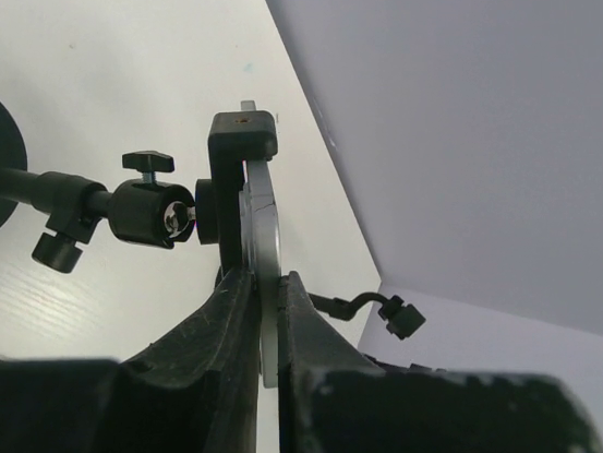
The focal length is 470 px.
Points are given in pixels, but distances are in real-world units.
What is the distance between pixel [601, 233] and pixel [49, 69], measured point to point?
~71.1 cm.
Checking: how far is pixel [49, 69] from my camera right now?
~33.7 cm.
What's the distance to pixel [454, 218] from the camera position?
~79.4 cm.
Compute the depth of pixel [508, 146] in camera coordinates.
~61.6 cm.
